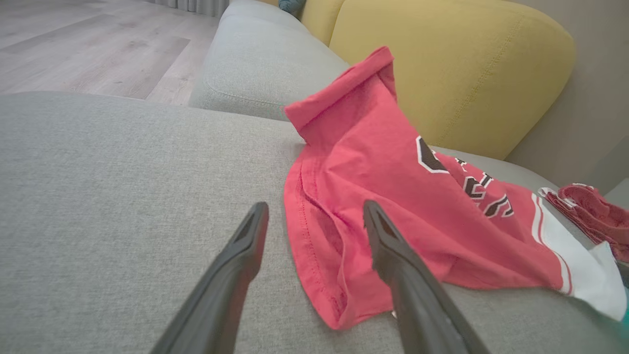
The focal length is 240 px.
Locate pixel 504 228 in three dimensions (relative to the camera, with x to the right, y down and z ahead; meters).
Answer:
(0.195, 0.042, 0.240)

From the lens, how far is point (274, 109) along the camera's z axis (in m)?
0.519

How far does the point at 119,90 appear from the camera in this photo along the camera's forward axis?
1.008m

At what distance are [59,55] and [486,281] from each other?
1.835 m

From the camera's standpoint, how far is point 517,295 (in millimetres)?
214

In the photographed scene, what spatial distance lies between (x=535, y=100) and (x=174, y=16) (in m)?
3.101

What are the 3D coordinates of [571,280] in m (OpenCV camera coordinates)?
(0.272, 0.098, 0.239)

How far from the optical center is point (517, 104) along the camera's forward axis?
582mm

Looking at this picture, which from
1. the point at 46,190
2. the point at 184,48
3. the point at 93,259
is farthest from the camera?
the point at 184,48

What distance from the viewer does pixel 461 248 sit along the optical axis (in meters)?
0.195

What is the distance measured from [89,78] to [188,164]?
1278 mm

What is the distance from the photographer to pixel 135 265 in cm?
14.6

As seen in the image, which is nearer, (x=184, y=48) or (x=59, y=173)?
(x=59, y=173)

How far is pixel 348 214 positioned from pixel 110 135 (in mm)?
248

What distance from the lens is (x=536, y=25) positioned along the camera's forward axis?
1.599 ft

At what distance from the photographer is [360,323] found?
159mm

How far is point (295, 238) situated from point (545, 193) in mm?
491

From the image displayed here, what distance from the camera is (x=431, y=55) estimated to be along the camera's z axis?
2.172ft

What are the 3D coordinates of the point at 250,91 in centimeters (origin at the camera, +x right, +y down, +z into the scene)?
(-13.6, -20.7, 51.0)

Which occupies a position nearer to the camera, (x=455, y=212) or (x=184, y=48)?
(x=455, y=212)

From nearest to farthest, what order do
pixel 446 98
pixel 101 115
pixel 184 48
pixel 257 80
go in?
pixel 101 115 < pixel 257 80 < pixel 446 98 < pixel 184 48

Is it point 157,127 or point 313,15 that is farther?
point 313,15

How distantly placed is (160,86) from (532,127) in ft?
4.917
